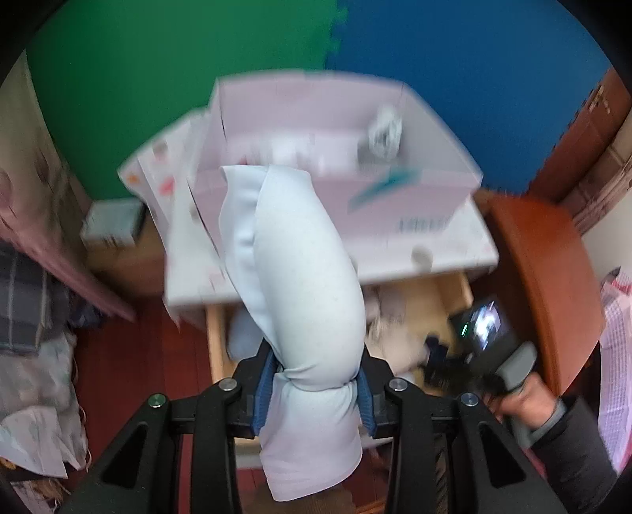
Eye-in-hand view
- measured depth of point column 257, row 470: 52cm.
- 3D dist the wooden drawer at column 215, row 335 to point column 304, row 293: 25cm.
- closer one (the wooden drawer at column 215, row 335, point column 204, row 364): The wooden drawer at column 215, row 335.
- distance camera to point column 478, row 257: 32cm.
- point column 304, row 293 camera distance: 9cm.
- point column 181, row 249 depth estimate: 26cm.
- measured depth of point column 343, row 433: 9cm.
